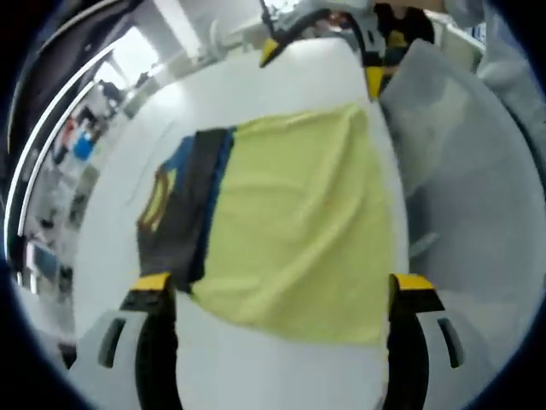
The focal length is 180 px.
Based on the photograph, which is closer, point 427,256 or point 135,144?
point 427,256

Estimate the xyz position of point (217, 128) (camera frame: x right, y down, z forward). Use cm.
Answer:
(-12.6, -14.5, 33.3)

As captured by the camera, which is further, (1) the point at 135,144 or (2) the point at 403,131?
(1) the point at 135,144

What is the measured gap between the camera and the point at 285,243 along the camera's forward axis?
0.692 feet

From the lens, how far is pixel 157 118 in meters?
0.545

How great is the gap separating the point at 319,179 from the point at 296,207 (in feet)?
0.157

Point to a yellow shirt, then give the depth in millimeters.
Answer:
(299, 222), 218 millimeters

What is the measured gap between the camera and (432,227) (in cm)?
16.7

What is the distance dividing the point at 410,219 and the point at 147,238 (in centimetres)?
43.6

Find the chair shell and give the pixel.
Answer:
(461, 171)

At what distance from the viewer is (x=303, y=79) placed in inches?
14.43

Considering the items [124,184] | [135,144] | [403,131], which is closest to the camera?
[403,131]

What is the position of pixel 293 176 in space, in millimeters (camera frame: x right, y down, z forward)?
(19, -33, 250)

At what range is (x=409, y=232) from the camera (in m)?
0.178

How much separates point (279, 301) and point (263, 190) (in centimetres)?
14.7

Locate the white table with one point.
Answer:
[255,94]

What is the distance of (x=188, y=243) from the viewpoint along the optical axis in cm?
23.9

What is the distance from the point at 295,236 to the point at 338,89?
1.035 ft

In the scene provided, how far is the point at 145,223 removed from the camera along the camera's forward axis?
11.63 inches

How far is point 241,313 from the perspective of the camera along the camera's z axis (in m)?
0.178
